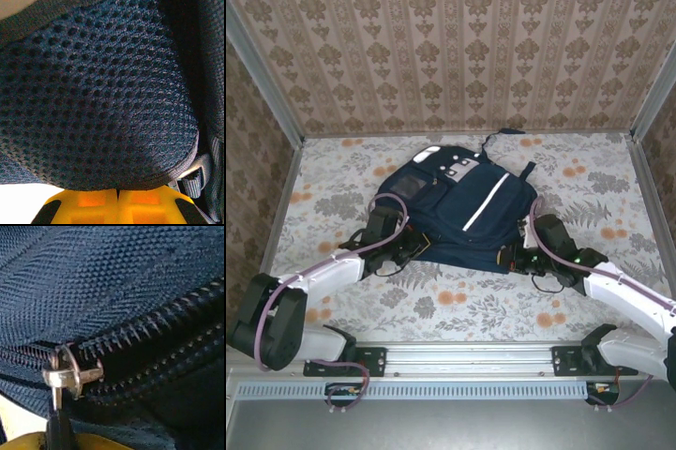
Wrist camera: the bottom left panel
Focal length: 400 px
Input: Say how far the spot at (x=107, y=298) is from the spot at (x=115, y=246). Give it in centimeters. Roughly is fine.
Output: 1 centimeter
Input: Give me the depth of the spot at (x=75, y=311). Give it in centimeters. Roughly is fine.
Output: 7 centimeters
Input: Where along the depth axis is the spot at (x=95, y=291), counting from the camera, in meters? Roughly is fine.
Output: 0.07 meters
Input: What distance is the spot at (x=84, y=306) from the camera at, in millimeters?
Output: 70 millimeters
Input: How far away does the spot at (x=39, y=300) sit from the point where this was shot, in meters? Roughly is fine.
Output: 0.07 meters
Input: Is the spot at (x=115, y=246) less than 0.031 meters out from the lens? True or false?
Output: False
